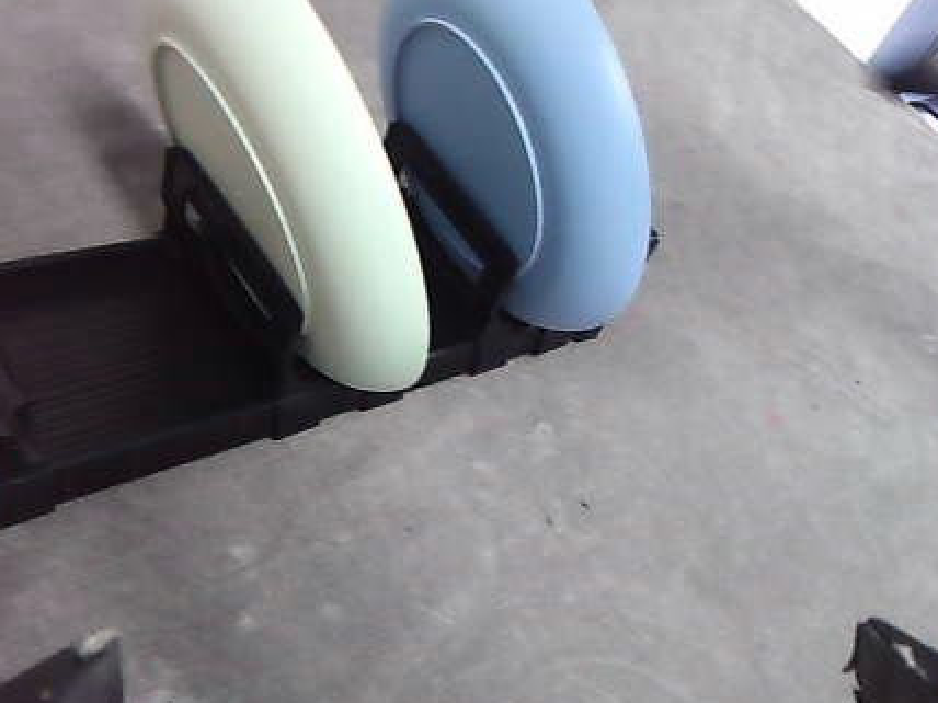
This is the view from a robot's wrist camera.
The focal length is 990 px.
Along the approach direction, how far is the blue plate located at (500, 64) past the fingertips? About 0.312 m, forward only.
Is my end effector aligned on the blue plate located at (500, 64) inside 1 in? No.
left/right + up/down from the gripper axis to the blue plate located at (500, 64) The gripper should go 0.003 m right and 0.064 m up.
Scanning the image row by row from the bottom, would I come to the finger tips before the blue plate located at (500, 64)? Yes.
